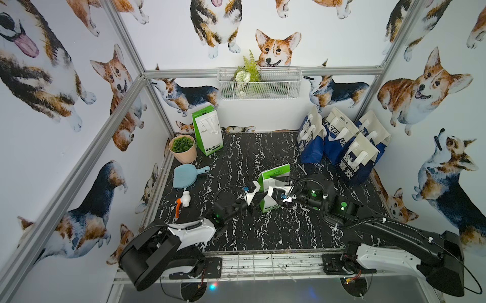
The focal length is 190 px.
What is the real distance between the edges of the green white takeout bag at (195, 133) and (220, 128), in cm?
13.4
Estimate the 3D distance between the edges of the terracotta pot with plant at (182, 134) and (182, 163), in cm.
16.8
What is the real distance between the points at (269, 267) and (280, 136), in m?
0.737
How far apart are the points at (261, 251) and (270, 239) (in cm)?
6.2
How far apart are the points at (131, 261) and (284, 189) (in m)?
0.417
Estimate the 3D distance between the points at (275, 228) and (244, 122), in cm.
67.9
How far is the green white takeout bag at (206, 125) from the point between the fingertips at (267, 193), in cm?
46.5
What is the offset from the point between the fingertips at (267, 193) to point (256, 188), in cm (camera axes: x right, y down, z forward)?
-4.6, -3.9, -10.2
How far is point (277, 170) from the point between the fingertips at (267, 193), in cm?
11.9
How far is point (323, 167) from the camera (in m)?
1.068
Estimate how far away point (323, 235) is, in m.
0.836
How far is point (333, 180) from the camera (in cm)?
101.3
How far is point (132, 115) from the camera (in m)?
0.863
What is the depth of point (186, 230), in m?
0.512
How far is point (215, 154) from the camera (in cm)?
112.9
